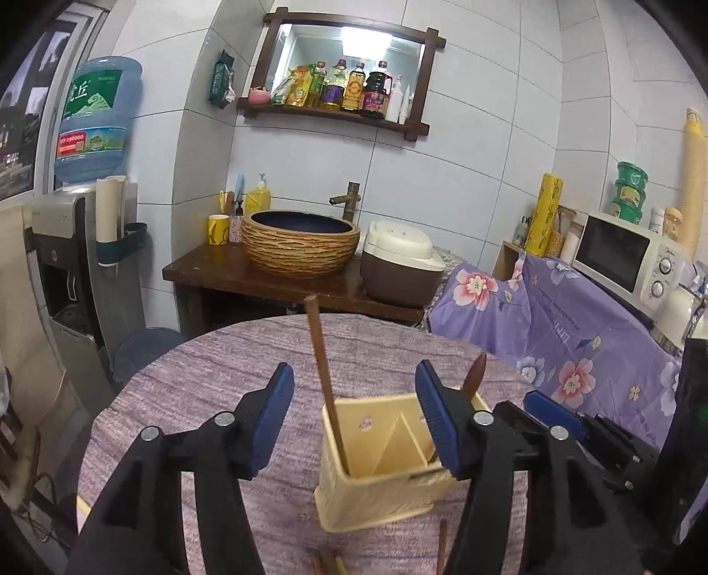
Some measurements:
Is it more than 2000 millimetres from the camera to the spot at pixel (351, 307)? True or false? False.
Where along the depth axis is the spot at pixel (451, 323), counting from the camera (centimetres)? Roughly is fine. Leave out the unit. 73
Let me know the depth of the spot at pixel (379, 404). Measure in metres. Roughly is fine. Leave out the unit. 0.21
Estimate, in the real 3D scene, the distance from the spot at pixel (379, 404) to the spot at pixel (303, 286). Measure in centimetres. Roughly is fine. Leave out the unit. 56
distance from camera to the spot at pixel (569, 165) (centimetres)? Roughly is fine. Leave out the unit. 86
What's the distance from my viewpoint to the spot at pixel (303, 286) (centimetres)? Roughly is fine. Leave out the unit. 73
